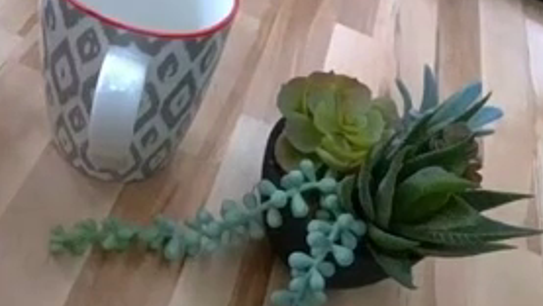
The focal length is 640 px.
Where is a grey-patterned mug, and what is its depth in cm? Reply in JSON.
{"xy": [136, 4], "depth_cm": 31.1}
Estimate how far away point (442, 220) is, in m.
0.269
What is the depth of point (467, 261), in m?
0.397
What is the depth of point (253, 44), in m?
0.446
